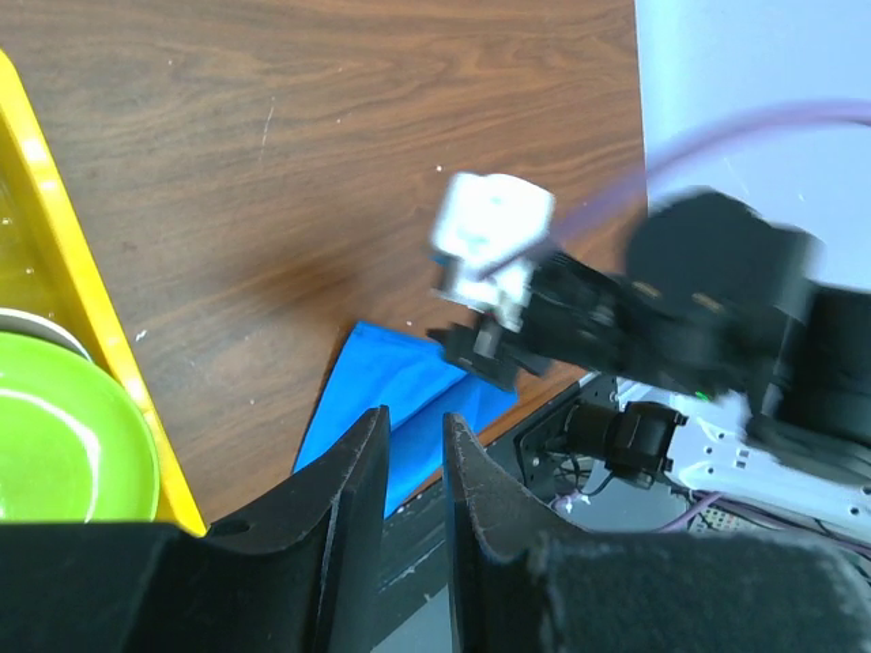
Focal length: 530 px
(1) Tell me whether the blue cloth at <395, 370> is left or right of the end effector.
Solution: Left, judging by the image.
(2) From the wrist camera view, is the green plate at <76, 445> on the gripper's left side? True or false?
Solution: true
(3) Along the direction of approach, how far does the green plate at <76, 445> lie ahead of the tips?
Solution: 0.049 m in the pointing direction.
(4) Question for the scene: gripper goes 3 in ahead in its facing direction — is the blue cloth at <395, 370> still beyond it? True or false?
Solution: true
